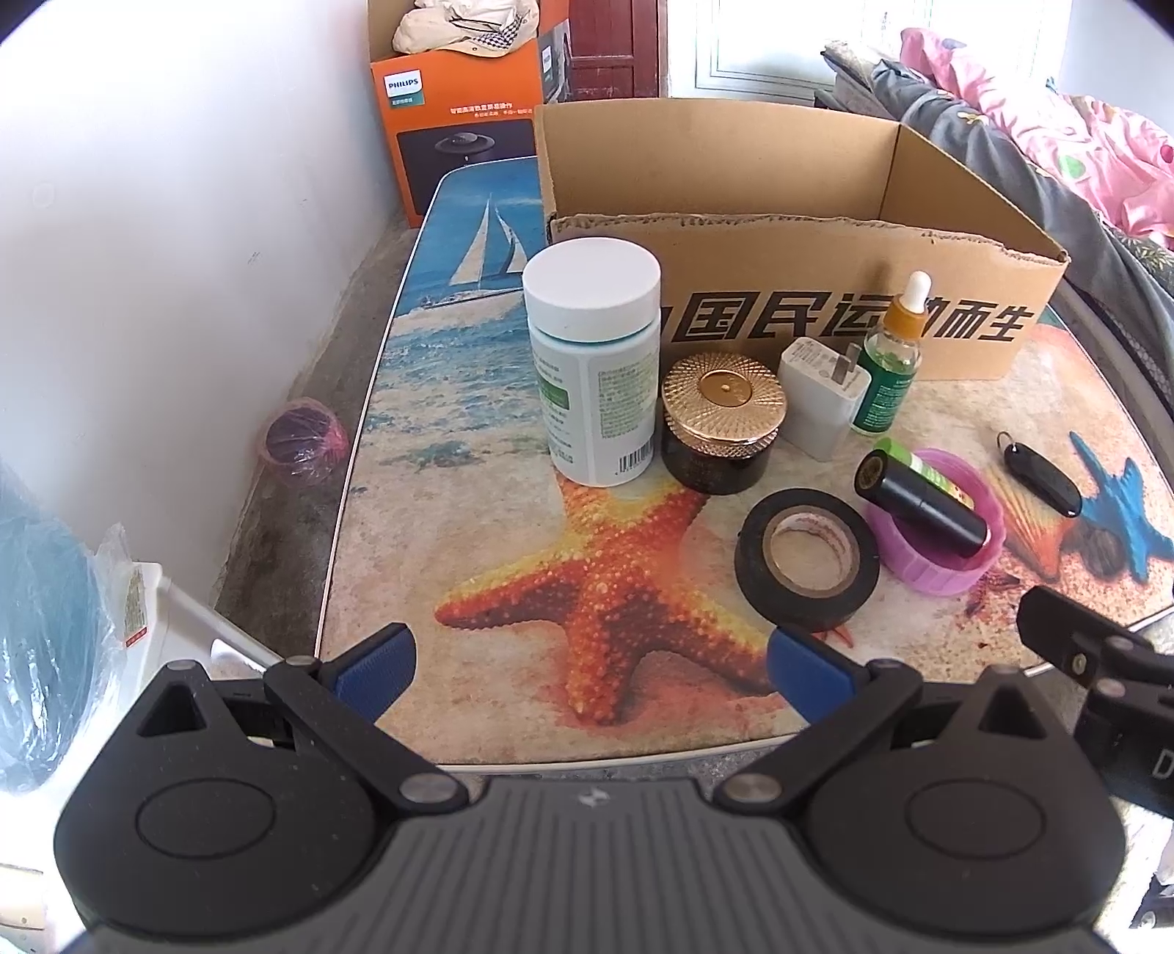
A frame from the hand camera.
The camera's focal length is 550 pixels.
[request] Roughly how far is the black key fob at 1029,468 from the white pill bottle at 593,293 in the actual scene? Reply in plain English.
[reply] The segment joining the black key fob at 1029,468 and the white pill bottle at 593,293 has a length of 26.9 cm.
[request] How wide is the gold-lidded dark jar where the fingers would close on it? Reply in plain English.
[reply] In reality, the gold-lidded dark jar is 5.1 cm wide.
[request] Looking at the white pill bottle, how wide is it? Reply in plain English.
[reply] To fit around the white pill bottle, the fingers should spread 4.9 cm.
